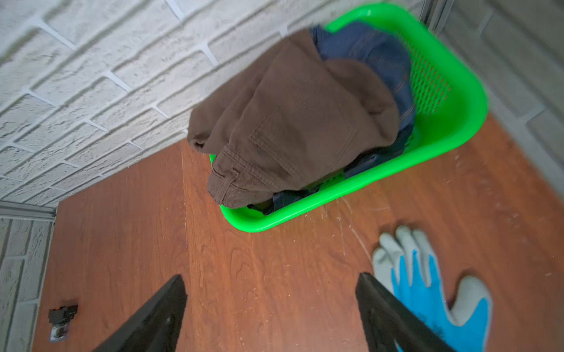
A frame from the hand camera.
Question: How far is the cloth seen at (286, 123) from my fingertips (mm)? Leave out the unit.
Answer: 200

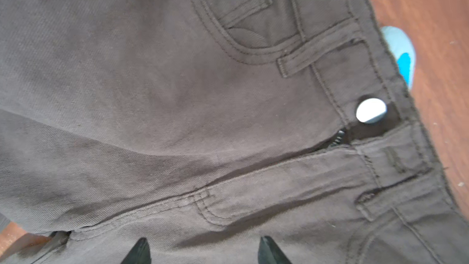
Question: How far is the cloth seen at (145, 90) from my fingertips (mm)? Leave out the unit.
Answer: 115

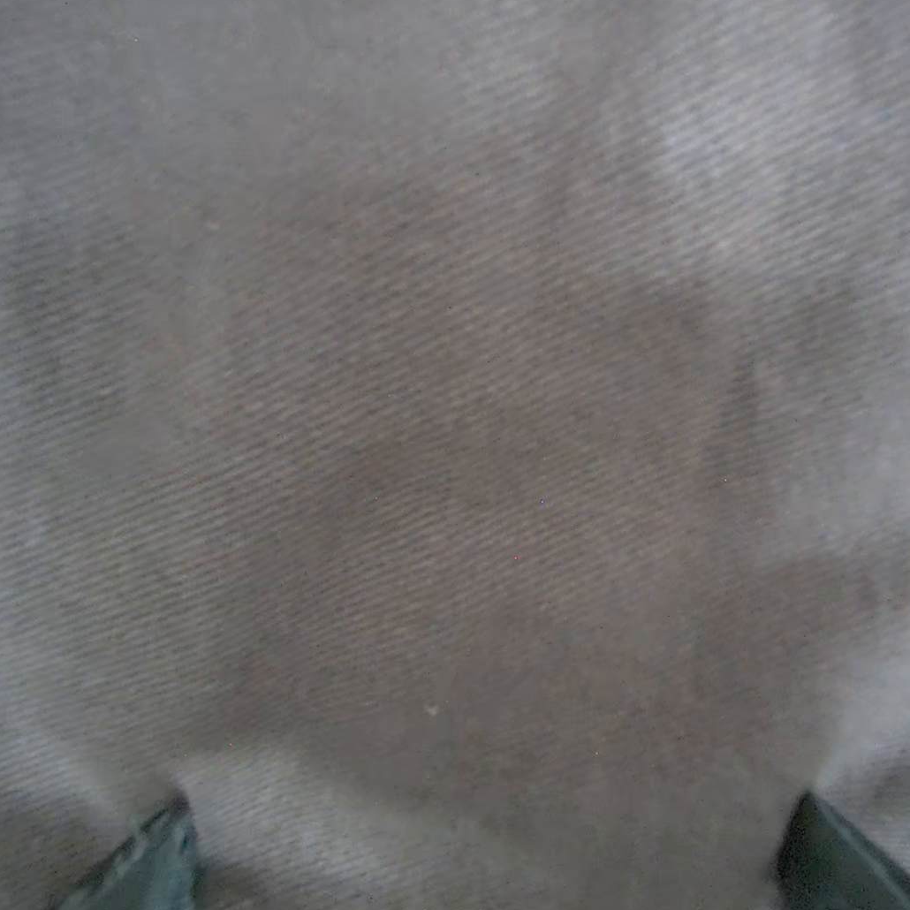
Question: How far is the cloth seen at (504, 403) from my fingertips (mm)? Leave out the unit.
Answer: 61

